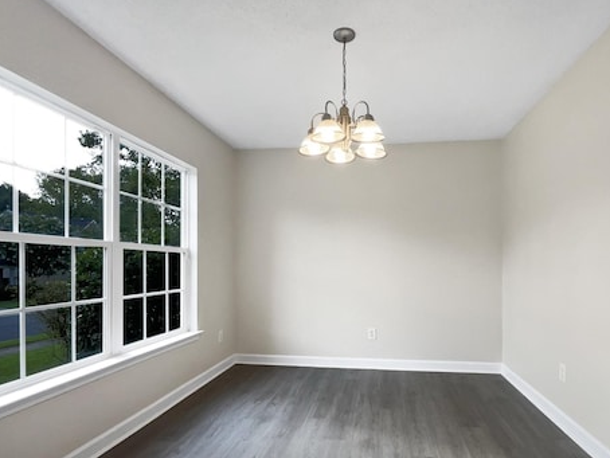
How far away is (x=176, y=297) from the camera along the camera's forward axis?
352 cm

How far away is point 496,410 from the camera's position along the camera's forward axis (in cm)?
277

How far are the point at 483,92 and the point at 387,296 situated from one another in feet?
7.43

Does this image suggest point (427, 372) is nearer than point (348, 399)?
No

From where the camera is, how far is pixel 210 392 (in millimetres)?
3395

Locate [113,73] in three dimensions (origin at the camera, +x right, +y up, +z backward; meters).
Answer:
(-1.27, 1.03, -2.71)

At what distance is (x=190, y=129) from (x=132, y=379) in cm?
227

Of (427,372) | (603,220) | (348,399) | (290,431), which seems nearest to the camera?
(603,220)

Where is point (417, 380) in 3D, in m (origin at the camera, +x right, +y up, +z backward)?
(1.19, -1.61, -3.58)

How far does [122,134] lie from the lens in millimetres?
2829

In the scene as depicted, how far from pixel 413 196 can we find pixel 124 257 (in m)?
2.97

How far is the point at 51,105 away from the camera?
2.35m

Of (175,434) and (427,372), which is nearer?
(175,434)

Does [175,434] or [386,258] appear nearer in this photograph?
[175,434]

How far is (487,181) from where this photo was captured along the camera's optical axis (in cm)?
400

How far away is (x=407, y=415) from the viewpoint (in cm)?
273

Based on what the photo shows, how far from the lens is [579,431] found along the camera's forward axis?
2.16 meters

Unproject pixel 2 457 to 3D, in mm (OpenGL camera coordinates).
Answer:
(-1435, -1101, -1779)

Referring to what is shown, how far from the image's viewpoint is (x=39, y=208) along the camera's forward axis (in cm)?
223

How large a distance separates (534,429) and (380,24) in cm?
296

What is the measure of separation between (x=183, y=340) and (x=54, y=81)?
2.11 m

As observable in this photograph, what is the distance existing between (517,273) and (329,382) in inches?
86.9

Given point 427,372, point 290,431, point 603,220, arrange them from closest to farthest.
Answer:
point 603,220, point 290,431, point 427,372
